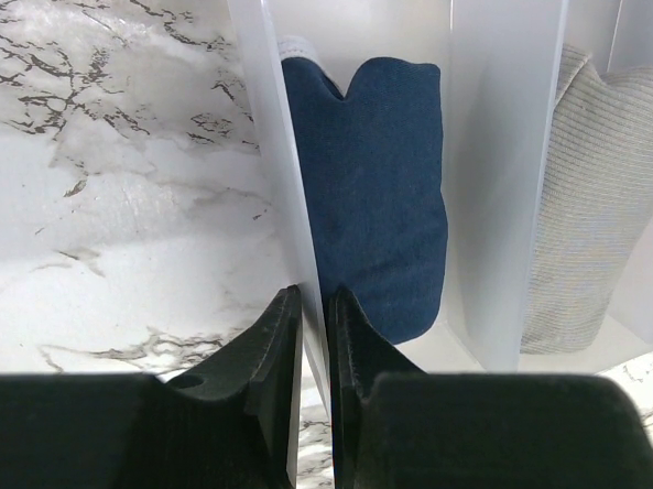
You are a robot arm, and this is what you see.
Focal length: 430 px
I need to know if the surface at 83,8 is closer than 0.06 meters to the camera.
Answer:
no
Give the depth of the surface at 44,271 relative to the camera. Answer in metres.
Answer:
0.169 meters
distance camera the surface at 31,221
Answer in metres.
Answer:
0.160 meters
